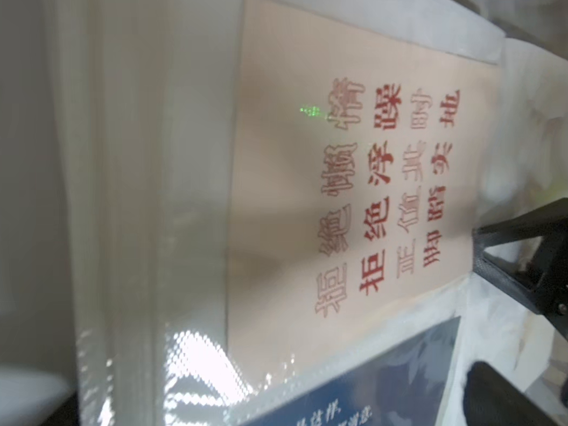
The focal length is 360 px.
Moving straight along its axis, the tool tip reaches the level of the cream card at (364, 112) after 2.3 in.
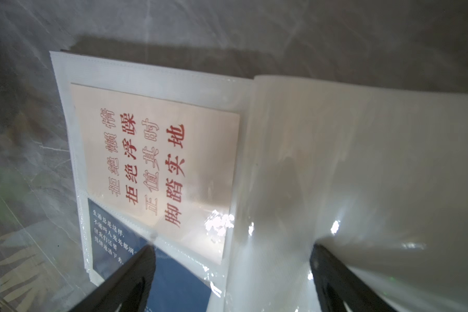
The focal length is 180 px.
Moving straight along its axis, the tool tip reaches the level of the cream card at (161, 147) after 1.4 in.
